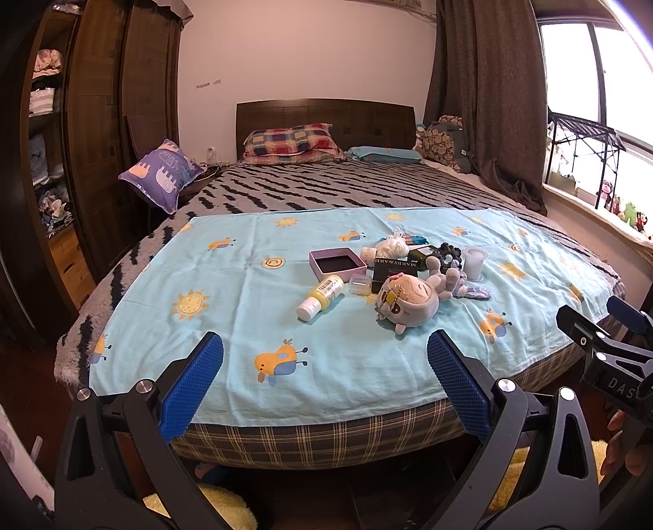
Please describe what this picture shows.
A bed in a bedroom is covered with a printed sheet on which toys, a bottle, a small box and other items are gathered, while black gripper arms extend into the foreground.

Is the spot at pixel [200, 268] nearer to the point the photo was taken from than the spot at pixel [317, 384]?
nope

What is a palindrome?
A palindrome is a word or phrase that reads the same forwards and backwards.

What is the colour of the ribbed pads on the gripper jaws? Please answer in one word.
Blue

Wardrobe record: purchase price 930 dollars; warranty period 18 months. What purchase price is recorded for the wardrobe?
930 dollars

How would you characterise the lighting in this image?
Bright daylight enters through the window on the right, leaving the floor and wardrobe comparatively dark.

